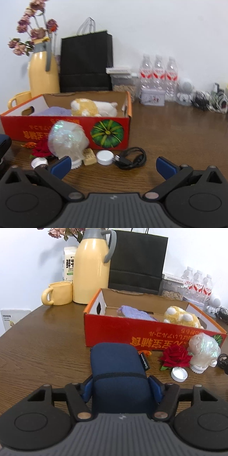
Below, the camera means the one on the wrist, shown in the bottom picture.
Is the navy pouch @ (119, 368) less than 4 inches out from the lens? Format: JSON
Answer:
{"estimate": false}
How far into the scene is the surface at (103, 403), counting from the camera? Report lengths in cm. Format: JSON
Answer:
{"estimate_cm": 11.0}
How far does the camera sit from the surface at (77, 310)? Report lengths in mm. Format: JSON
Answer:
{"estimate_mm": 420}
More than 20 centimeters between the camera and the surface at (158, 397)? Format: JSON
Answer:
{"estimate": false}
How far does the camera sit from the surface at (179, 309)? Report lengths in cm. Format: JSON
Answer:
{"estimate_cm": 29.2}
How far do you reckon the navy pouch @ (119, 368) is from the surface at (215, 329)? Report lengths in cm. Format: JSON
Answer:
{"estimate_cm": 30.4}
